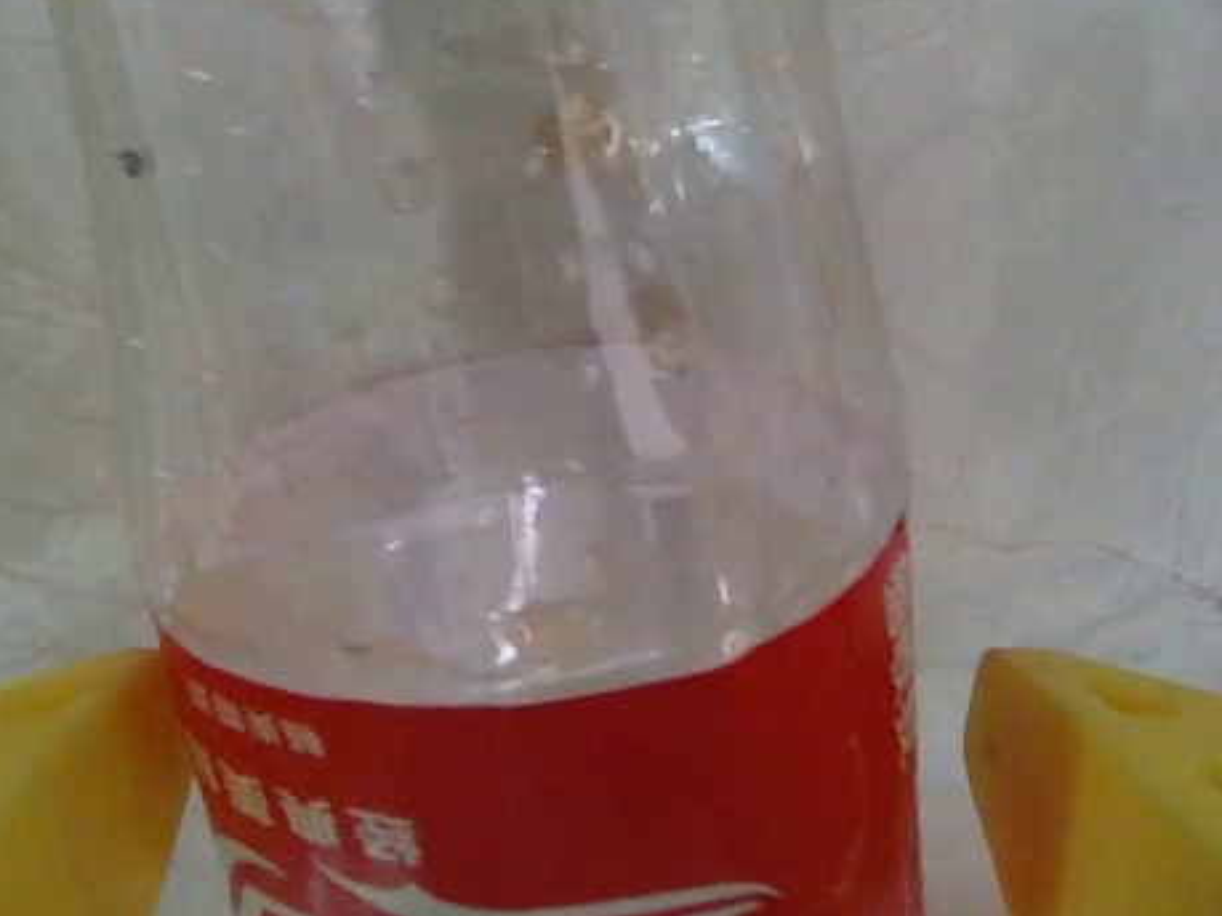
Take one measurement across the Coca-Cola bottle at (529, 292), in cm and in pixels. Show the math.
Real span ≈ 8.4 cm
Edges: (115, 346), (862, 250)
Apparent span = √((862 − 115)² + (346 − 250)²) = 753 px
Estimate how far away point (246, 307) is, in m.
0.114
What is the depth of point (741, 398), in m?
0.116
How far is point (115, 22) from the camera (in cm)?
10.4
